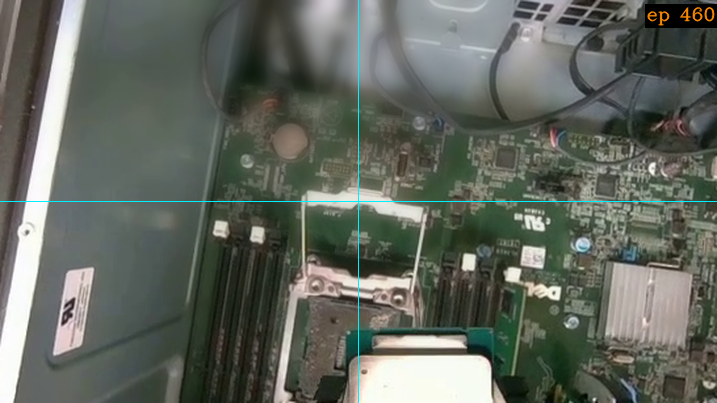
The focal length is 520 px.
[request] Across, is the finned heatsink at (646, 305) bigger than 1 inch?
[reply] yes
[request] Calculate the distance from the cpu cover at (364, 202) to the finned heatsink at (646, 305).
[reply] roughly 6.5 inches
